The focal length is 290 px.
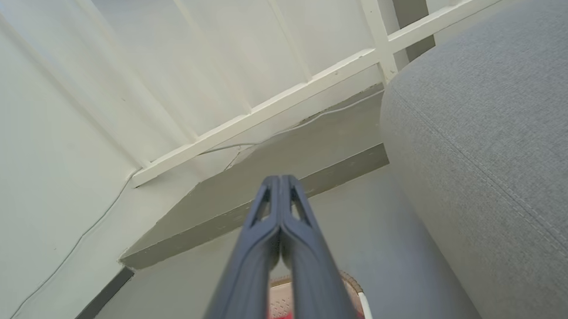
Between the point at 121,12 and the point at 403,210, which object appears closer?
the point at 403,210

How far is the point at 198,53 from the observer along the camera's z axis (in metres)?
0.948

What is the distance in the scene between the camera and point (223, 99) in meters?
1.038

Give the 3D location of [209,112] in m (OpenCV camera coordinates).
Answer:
(-0.272, -0.172, 1.043)

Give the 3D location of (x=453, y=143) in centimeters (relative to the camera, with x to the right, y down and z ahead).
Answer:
(17.5, -1.6, 30.2)

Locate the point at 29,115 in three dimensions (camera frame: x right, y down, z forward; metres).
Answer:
(-0.678, -0.117, 0.716)

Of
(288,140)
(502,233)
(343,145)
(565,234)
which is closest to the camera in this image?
(565,234)

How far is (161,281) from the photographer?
2.781ft

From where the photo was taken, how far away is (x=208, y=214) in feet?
2.852

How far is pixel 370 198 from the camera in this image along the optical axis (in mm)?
710

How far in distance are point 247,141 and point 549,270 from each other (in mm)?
934

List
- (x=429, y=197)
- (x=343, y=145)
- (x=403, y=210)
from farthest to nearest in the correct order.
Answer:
(x=343, y=145), (x=403, y=210), (x=429, y=197)

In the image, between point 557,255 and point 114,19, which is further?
point 114,19

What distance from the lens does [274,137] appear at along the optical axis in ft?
3.432

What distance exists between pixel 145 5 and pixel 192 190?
628 millimetres

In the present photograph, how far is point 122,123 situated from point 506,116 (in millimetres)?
937

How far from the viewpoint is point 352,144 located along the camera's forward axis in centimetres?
79.1

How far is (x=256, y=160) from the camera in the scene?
0.980m

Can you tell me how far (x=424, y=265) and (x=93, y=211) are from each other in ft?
2.944

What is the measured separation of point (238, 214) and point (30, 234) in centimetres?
57.6

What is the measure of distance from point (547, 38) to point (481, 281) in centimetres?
25.7

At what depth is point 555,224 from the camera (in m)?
0.199

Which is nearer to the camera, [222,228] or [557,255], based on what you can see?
[557,255]
